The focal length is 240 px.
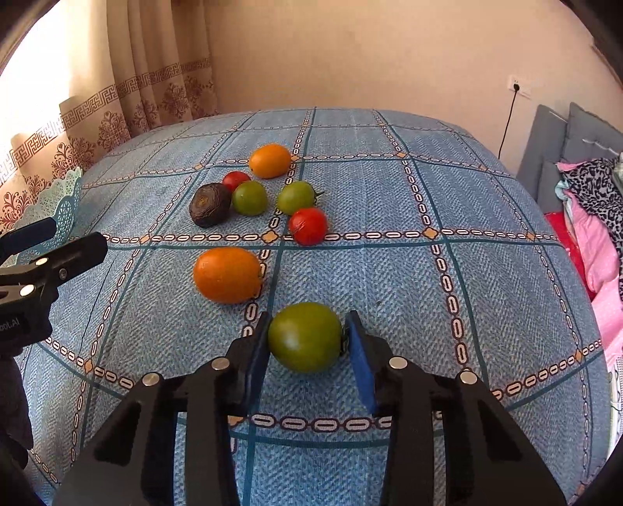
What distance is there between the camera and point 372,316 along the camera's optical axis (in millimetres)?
134

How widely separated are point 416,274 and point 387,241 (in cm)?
3.5

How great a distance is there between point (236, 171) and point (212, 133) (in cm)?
21.7

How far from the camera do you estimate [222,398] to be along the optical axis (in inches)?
2.37

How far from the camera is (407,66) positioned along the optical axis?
0.735 m

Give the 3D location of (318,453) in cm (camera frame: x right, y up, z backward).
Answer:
(0.5, -9.5, -8.7)

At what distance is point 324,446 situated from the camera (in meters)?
0.089

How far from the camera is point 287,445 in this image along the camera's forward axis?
0.296 feet

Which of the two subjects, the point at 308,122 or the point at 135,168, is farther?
the point at 308,122

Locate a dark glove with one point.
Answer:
[14,405]

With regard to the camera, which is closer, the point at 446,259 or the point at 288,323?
the point at 288,323

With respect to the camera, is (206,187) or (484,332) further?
(206,187)

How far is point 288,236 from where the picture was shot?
18.2cm

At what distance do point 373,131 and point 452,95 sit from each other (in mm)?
932

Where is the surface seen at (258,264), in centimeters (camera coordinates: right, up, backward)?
(-3.0, -0.4, -13.9)

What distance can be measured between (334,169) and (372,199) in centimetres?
6.5

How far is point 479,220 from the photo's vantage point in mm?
180

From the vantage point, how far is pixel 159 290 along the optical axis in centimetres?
15.3
